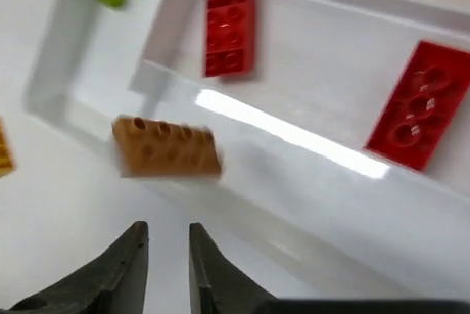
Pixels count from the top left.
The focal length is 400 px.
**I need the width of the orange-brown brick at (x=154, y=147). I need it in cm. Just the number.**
2.9

